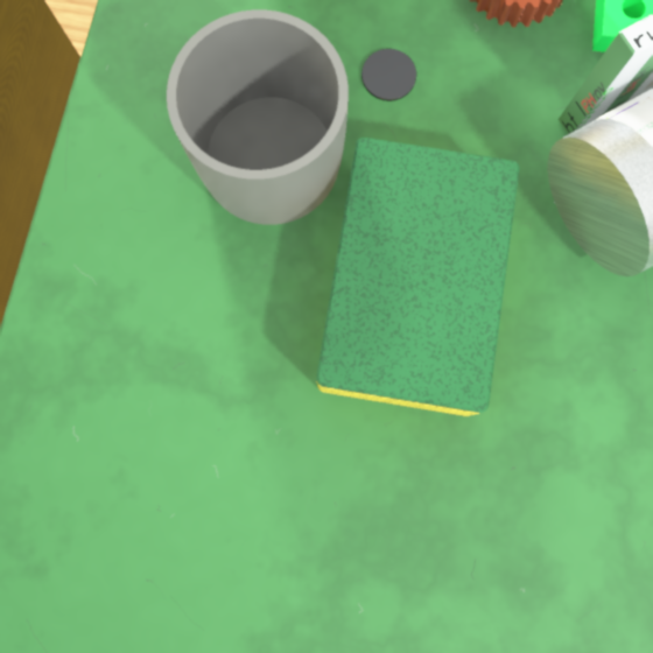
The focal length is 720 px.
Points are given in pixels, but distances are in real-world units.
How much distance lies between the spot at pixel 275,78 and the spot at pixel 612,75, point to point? roughly 0.131 meters
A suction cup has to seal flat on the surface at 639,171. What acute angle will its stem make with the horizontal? roughly 90°
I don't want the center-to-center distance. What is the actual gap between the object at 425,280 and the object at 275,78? roughly 0.005 meters
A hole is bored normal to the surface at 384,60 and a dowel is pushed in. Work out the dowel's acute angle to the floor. roughly 90°
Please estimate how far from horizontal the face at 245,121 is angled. roughly 0°
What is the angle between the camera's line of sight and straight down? roughly 10°
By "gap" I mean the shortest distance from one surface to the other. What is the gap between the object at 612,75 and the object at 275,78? roughly 0.094 meters
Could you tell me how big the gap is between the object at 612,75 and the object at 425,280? roughly 0.039 meters
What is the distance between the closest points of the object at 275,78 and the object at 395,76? roughly 0.022 meters
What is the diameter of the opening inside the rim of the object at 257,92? roughly 0.058 meters
